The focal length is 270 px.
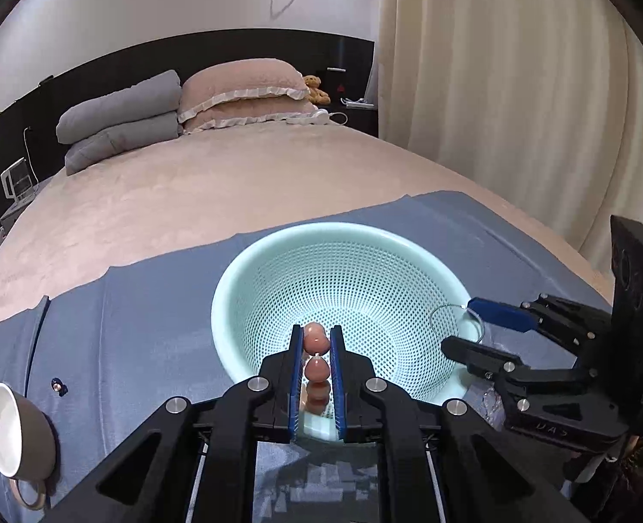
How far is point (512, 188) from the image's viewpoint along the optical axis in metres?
0.93

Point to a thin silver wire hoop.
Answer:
[453, 322]

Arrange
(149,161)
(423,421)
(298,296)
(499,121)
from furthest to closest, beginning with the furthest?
(499,121) > (149,161) > (298,296) > (423,421)

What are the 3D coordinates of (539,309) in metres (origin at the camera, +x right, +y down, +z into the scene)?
(0.162, 0.034, 0.146)

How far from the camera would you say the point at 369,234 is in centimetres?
26.7

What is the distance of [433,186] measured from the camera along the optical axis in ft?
1.97

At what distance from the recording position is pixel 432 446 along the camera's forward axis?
0.06 metres

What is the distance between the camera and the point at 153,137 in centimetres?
89.2

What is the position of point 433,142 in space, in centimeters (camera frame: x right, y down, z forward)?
(61.3, -64.9, 125.6)

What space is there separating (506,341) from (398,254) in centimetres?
17.7

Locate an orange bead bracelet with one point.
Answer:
(316,337)

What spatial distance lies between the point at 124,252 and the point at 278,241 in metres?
0.28

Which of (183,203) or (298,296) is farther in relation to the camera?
(183,203)

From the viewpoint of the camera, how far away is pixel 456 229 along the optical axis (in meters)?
0.42

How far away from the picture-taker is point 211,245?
1.129ft

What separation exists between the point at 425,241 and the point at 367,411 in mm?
359

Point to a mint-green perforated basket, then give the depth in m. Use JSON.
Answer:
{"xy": [341, 245], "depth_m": 0.272}

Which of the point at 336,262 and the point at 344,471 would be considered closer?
the point at 344,471

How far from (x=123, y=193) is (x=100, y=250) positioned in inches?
9.99

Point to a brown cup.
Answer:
(14,430)

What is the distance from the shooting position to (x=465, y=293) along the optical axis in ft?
0.68
